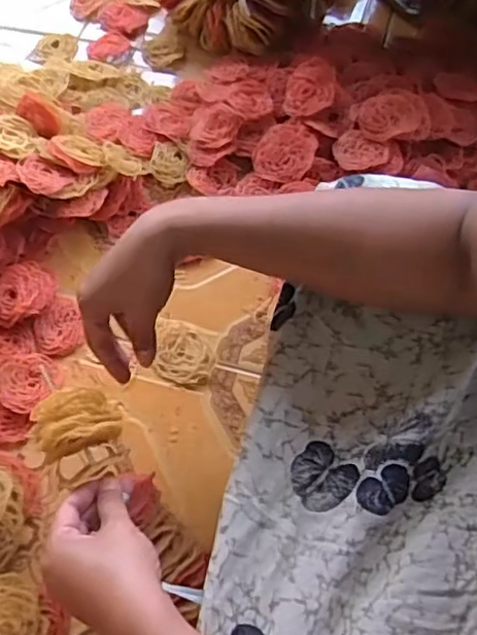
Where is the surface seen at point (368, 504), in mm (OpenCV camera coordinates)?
(86, 124, 443)

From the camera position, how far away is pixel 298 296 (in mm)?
505

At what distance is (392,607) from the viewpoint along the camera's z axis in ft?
1.358

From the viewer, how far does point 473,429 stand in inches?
18.18

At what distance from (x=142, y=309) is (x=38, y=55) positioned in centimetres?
52.3

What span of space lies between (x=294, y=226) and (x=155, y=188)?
0.313 metres

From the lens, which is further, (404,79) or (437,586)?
(404,79)

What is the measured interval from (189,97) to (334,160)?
0.676 ft

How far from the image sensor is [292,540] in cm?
45.6

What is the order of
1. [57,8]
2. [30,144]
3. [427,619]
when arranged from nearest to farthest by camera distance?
[427,619] → [30,144] → [57,8]

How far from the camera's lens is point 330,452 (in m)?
0.479

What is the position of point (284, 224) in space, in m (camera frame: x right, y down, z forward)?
(0.033, -0.066, 0.456)

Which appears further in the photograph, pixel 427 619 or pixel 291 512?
pixel 291 512

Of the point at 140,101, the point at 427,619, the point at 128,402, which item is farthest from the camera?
the point at 140,101

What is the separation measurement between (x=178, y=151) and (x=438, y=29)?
0.378 metres

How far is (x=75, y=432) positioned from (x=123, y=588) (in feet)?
0.384

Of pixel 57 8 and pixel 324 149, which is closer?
pixel 324 149

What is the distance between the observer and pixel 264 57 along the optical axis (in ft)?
2.573

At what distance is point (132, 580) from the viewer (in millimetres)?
409

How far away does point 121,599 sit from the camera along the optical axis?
0.403 m

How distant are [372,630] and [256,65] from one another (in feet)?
2.034

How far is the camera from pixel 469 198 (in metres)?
0.437

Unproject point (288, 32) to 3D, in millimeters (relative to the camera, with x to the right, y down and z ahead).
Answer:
(62, -349, 775)
